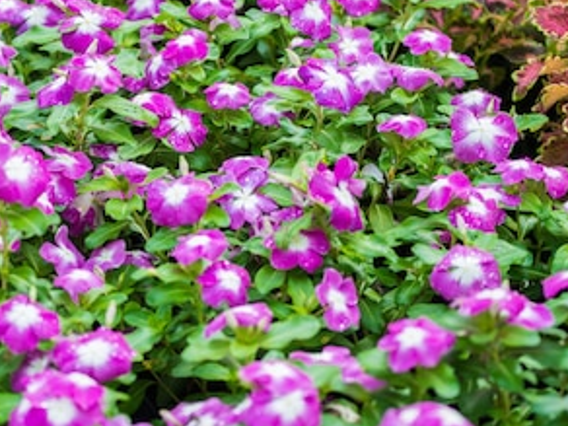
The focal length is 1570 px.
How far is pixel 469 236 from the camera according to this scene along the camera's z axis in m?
2.51

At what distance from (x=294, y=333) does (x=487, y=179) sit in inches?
24.5

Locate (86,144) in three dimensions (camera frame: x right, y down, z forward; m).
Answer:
(-0.35, -0.12, 2.77)

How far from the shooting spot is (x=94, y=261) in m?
2.50

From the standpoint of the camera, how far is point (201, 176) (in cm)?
266

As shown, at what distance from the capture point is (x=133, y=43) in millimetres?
3017

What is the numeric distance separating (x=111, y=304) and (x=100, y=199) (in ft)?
1.21

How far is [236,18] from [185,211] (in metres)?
0.64

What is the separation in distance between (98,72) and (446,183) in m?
0.61

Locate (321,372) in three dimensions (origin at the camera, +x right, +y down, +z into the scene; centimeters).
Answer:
(5, 22, 213)

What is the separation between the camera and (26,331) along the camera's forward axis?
2.19 metres

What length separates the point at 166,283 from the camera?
2419mm

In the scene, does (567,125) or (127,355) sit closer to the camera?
(127,355)

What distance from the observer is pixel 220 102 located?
275 cm

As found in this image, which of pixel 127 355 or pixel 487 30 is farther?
pixel 487 30

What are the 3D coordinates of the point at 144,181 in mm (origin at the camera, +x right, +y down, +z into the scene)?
(-230, -51, 2589)

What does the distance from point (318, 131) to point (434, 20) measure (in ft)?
2.14

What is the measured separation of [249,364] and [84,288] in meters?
0.33

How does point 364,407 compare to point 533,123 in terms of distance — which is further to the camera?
point 533,123

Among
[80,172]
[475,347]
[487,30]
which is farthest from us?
[487,30]

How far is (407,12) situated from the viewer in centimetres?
312

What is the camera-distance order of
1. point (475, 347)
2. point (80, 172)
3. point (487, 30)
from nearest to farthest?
point (475, 347) → point (80, 172) → point (487, 30)

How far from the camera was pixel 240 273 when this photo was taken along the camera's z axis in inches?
92.4
